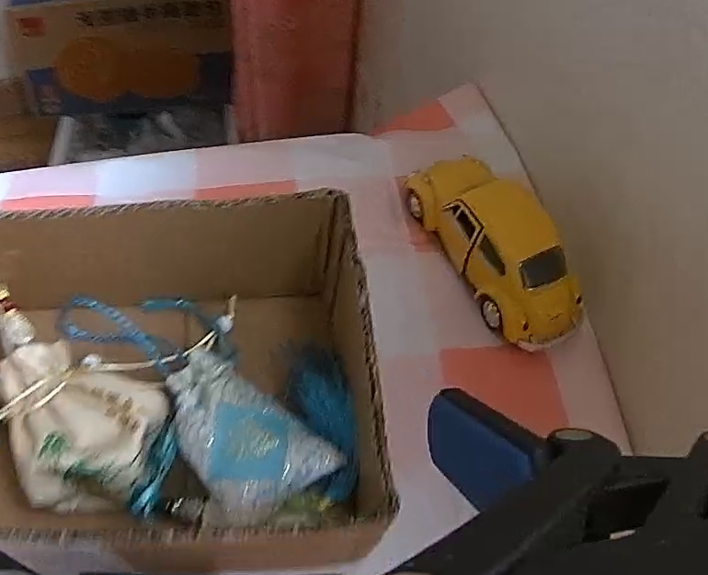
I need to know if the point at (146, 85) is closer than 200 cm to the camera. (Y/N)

Y

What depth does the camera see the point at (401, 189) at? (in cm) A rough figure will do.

Approximately 38 cm

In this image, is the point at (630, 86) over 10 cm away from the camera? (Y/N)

Y

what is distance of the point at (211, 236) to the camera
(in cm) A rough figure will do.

Approximately 28 cm

